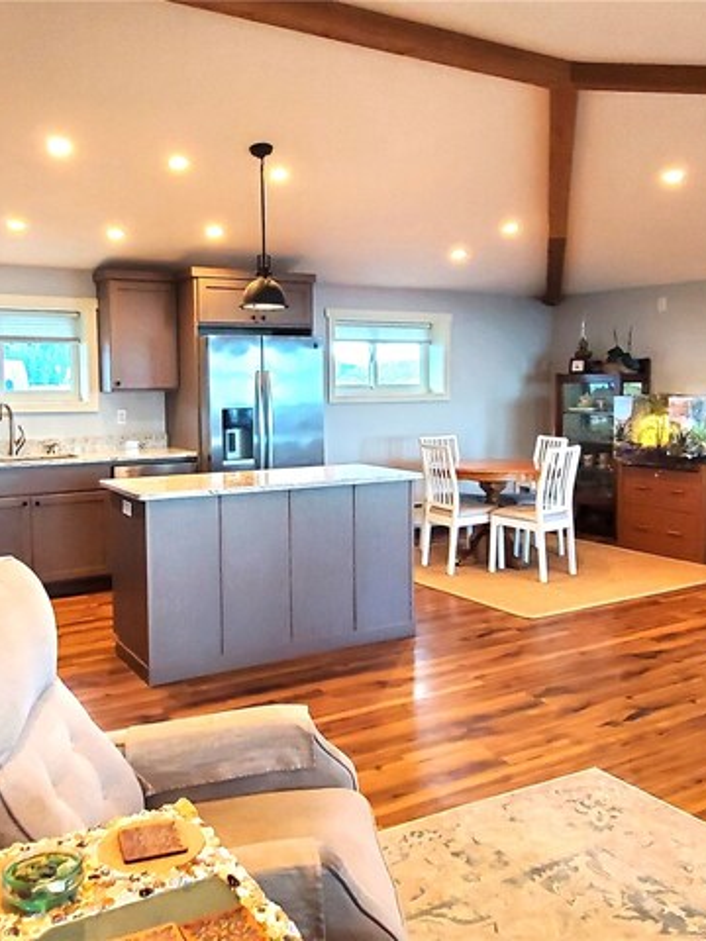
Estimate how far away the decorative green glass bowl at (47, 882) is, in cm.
120.3
